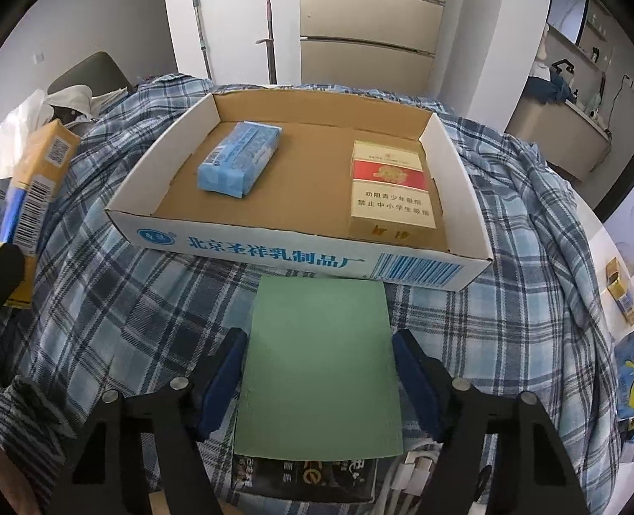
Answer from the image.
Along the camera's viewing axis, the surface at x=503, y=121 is 88 centimeters out.
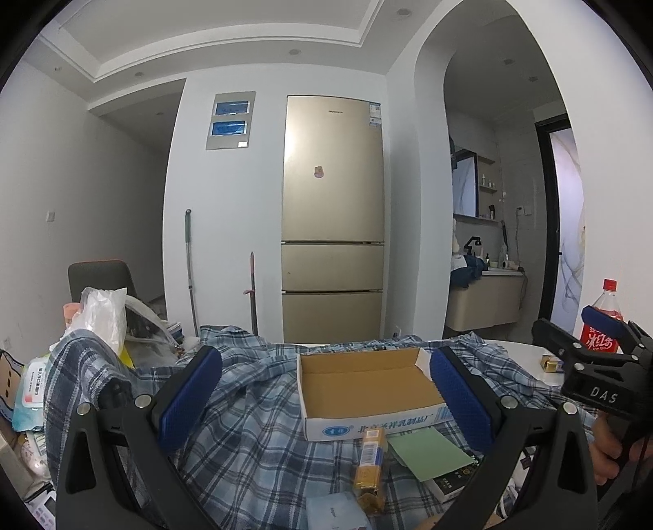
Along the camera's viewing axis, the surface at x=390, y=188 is 176 centimeters out.
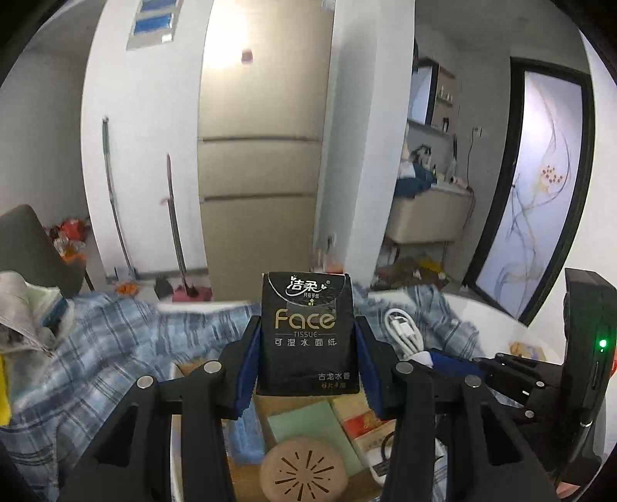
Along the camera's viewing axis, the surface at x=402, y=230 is 140 centimeters out.
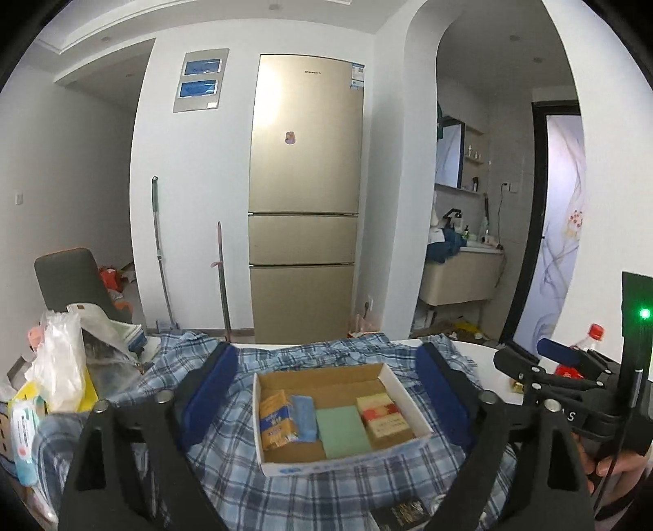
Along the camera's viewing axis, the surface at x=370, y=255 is 168 centimeters out.
